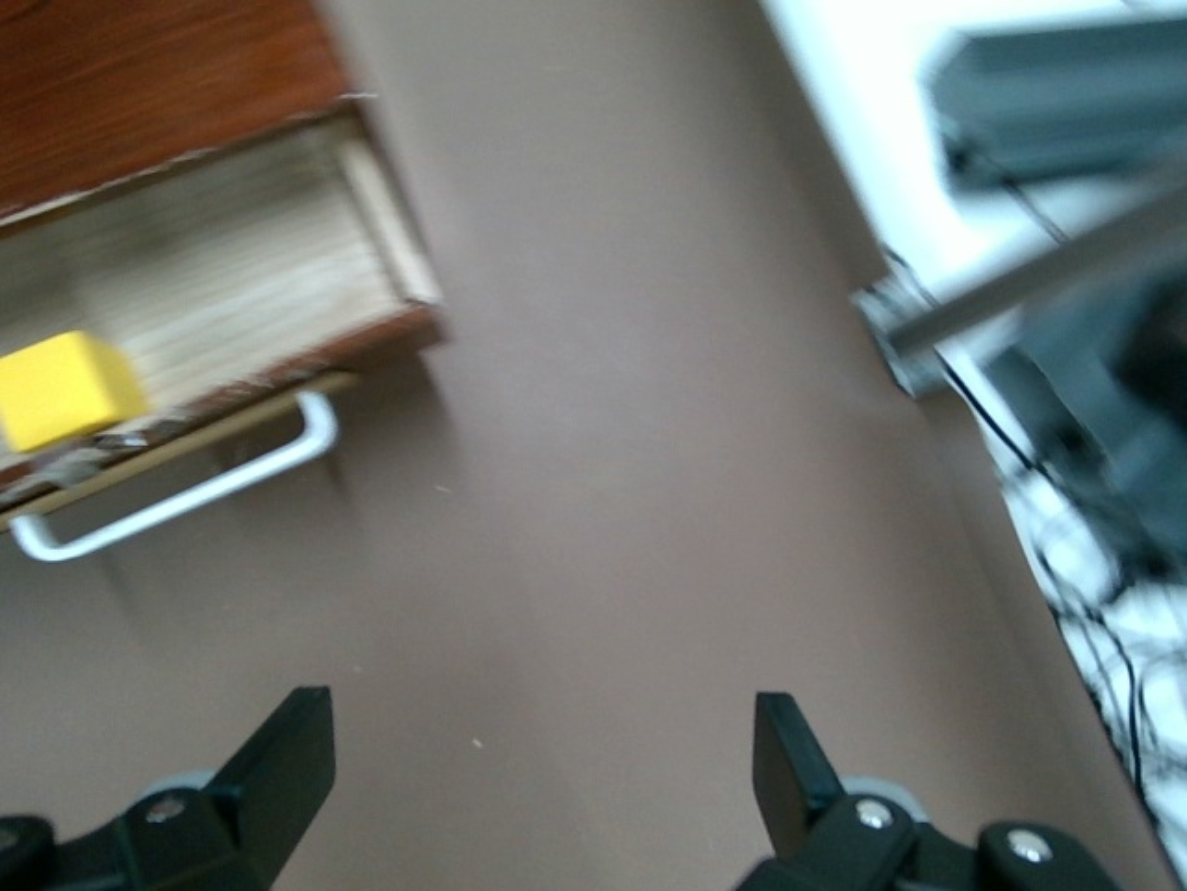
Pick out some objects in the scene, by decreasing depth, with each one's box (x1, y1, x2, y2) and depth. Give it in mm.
- brown wooden drawer cabinet: [0, 0, 438, 561]; 416 mm
- yellow block: [0, 330, 148, 451]; 364 mm

